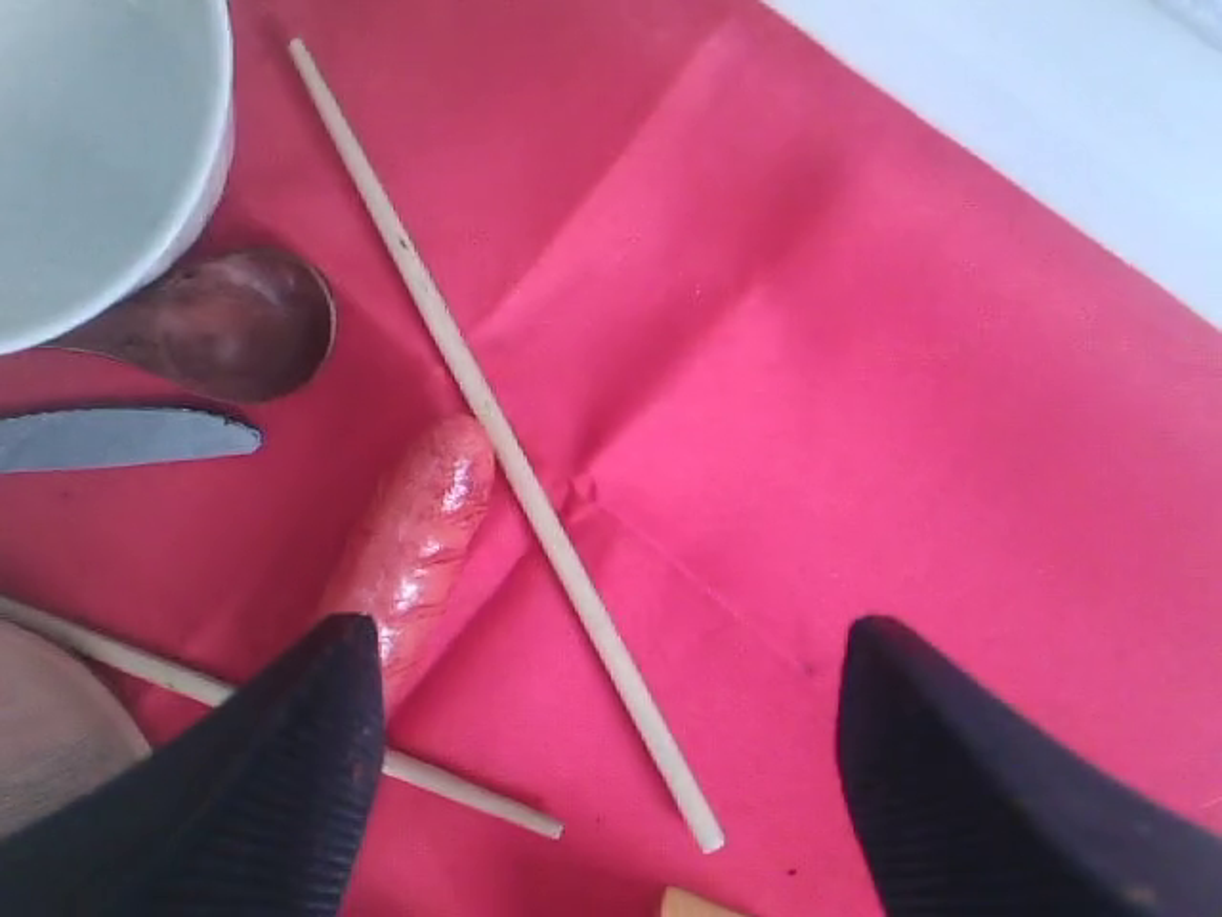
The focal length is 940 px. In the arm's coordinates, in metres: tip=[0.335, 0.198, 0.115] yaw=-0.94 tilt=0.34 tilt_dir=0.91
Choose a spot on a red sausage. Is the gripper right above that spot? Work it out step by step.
Red sausage: pixel (405, 553)
Where the gripper would land: (650, 533)
Gap right in the image ≈ -0.058 m
Gap up in the image ≈ -0.003 m
Image right, in the arm's axes = (cos(yaw), sin(yaw)) = (cos(-0.94), sin(-0.94)) = (0.590, -0.808)
Image up, in the arm's axes = (-sin(yaw), cos(yaw)) = (0.808, 0.590)
Move = gap right × image right + gap up × image up = -0.058 × (0.590, -0.808) + (-0.003) × (0.808, 0.590) = (-0.037, 0.045) m
Goal = tip + move = (0.335, 0.198) + (-0.037, 0.045) = (0.298, 0.243) m
Length of the move = √((-0.037)² + 0.045²) = 0.058 m
Lined up (within 0.02 m)? 0.058 ≥ 0.02, so no
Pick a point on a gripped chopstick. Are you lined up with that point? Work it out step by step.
Gripped chopstick: pixel (587, 602)
Where the gripper would land: (650, 533)
Gap right in the image ≈ -0.017 m
Gap up in the image ≈ -0.018 m
Image right, in the arm's axes = (cos(yaw), sin(yaw)) = (cos(-0.94), sin(-0.94)) = (0.590, -0.808)
Image up, in the arm's axes = (-sin(yaw), cos(yaw)) = (0.808, 0.590)
Move = gap right × image right + gap up × image up = -0.017 × (0.590, -0.808) + (-0.018) × (0.808, 0.590) = (-0.025, 0.003) m
Goal = tip + move = (0.335, 0.198) + (-0.025, 0.003) = (0.310, 0.201) m
Length of the move = √((-0.025)² + 0.003²) = 0.025 m
Lined up (within 0.02 m)? 0.025 ≥ 0.02, so no
